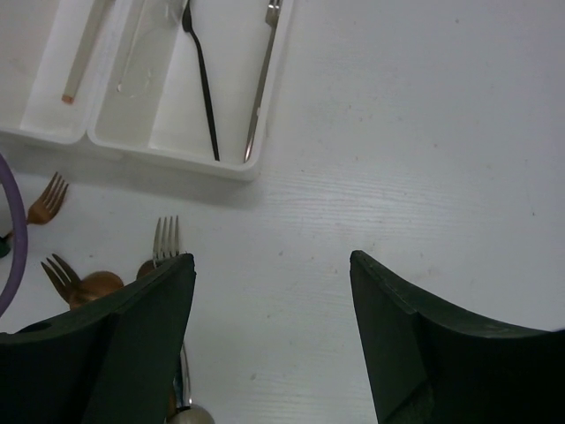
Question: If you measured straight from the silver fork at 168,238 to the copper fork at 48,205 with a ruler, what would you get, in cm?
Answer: 13.3 centimeters

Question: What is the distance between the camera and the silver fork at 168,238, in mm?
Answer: 357 millimeters

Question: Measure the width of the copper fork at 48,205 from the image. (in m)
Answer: 0.024 meters

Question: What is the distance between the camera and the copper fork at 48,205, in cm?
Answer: 36.1 centimeters

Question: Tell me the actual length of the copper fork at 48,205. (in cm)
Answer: 5.3 centimeters

